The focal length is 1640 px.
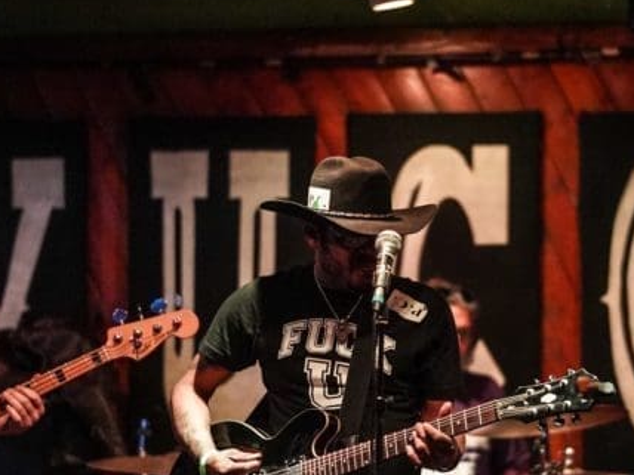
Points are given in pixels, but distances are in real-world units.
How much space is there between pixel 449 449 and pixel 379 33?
4.84 m

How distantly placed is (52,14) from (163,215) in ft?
3.98

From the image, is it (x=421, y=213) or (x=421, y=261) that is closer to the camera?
(x=421, y=213)

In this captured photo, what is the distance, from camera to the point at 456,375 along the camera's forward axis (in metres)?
4.66

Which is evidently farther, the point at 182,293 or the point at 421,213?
the point at 182,293

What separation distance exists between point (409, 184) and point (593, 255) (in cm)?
105

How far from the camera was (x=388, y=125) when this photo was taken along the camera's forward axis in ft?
29.2

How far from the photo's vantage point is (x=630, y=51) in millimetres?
8691

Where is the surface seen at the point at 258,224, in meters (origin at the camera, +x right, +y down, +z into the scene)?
(-0.32, -0.07, 8.94)

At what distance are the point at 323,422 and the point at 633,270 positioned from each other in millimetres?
4340

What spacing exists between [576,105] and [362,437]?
4.60 meters

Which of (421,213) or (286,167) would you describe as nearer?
(421,213)

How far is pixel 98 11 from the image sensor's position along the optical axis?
8.72m

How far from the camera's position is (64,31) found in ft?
30.4

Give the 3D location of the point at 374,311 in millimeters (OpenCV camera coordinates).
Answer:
(146, 189, 4186)

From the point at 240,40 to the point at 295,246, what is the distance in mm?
1190

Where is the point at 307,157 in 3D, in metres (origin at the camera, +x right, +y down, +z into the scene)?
(-0.05, -0.43, 8.94)

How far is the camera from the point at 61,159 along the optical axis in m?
9.22

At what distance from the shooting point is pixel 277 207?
474 centimetres

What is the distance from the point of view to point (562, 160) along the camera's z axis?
876cm

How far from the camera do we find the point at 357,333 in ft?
15.2
